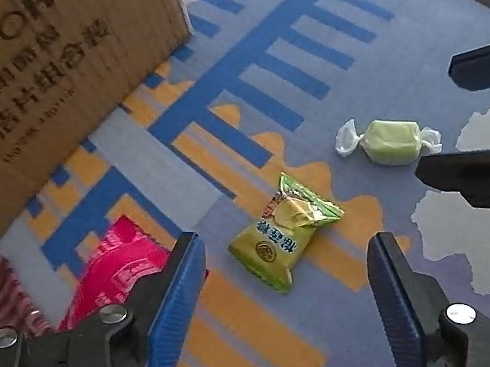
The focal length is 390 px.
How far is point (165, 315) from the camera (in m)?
0.080
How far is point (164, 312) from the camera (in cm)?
7.9
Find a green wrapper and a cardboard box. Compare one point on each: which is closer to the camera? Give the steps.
Green wrapper: at (266, 247), depth ~ 15.0 cm
Cardboard box: at (5, 12), depth ~ 11.4 cm
Comparison: 11.4 < 15.0
Closer: cardboard box
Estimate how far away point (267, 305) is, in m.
0.150
